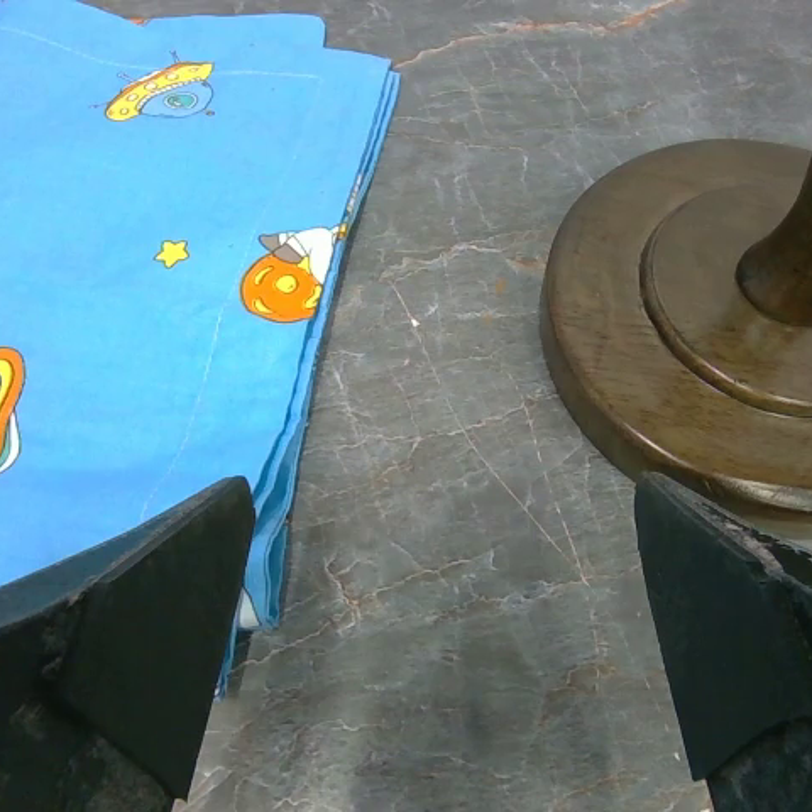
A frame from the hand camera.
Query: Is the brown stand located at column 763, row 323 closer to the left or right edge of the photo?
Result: right
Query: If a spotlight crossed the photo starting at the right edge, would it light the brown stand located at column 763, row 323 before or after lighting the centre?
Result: before
